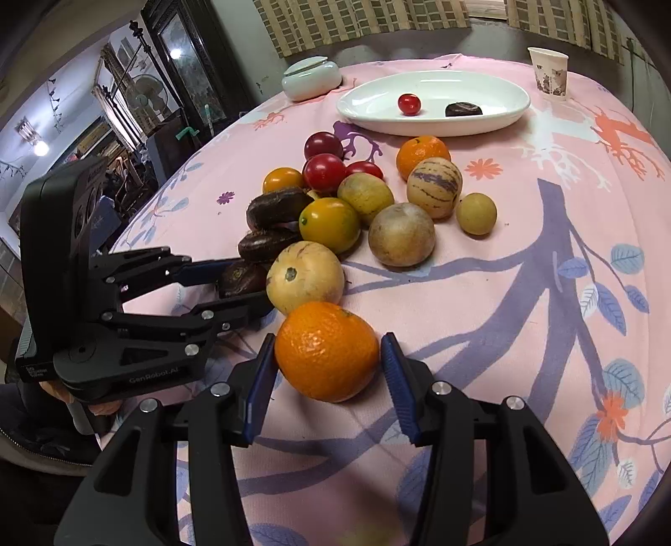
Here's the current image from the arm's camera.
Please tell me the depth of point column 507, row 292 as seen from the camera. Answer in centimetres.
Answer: 11.8 cm
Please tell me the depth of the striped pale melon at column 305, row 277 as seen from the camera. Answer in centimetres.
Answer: 13.3 cm
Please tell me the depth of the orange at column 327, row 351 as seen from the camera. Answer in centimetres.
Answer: 9.1 cm
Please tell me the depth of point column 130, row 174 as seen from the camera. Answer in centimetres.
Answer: 237.8 cm
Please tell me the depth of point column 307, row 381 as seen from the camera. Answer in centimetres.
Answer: 9.2 cm
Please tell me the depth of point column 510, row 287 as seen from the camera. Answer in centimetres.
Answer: 11.9 cm
